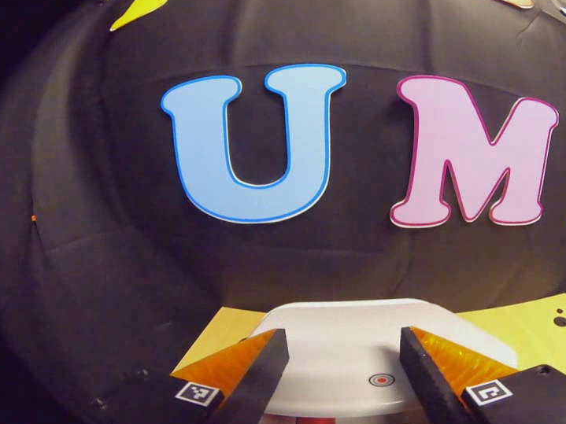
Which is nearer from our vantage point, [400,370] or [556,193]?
[400,370]

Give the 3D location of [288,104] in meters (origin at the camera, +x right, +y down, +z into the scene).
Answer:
(0.000, -0.197, 0.376)

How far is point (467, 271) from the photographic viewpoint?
1.450 ft

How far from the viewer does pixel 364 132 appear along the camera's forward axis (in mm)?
372

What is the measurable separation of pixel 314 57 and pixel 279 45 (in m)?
0.071

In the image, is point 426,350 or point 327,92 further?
point 327,92

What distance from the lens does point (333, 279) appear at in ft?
1.711

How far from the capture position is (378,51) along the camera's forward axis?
0.312 meters

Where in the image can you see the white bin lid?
[338,380]

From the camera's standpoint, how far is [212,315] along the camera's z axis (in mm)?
678

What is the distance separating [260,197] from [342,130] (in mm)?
192

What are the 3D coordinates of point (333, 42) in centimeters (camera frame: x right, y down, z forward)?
(5.9, -31.9, 32.4)

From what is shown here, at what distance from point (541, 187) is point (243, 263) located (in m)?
0.682

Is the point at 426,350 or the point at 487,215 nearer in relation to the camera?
the point at 426,350

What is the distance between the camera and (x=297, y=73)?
0.354 m

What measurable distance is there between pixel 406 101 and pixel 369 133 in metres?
0.088

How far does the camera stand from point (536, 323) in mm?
354

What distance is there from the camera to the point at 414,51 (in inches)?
11.63
